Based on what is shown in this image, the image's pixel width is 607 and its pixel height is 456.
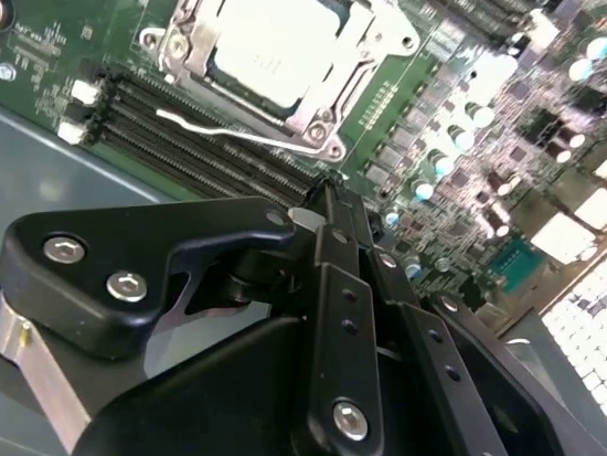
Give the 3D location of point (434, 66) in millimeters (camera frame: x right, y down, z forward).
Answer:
(56, -69, 189)

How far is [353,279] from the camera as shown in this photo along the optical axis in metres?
0.103

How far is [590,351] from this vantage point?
0.556 ft

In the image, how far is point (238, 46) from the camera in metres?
0.182

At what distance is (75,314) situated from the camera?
0.068 meters

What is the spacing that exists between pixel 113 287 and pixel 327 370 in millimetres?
38

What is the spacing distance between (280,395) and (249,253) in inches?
1.73

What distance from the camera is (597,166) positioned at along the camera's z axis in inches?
7.53

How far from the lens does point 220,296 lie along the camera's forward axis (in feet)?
0.366

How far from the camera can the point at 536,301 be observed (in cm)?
20.6

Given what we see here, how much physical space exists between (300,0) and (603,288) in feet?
0.559

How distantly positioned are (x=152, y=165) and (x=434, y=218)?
0.466 ft

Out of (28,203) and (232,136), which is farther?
(232,136)

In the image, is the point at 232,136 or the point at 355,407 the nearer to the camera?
the point at 355,407

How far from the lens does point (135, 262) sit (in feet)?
0.260

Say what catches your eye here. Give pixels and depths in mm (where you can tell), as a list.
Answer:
- thin wire lever [230,133]
- cpu [273,40]: 180 mm

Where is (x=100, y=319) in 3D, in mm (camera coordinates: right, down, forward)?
(-32, 14, 68)

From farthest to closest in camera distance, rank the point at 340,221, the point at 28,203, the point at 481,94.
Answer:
1. the point at 481,94
2. the point at 28,203
3. the point at 340,221
